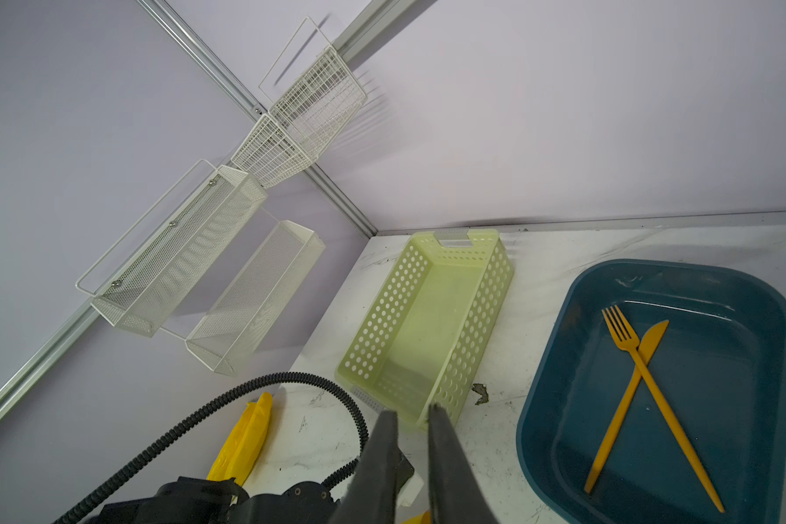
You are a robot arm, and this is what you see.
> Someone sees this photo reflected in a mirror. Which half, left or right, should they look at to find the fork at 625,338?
left
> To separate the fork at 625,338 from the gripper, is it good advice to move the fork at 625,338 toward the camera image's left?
no
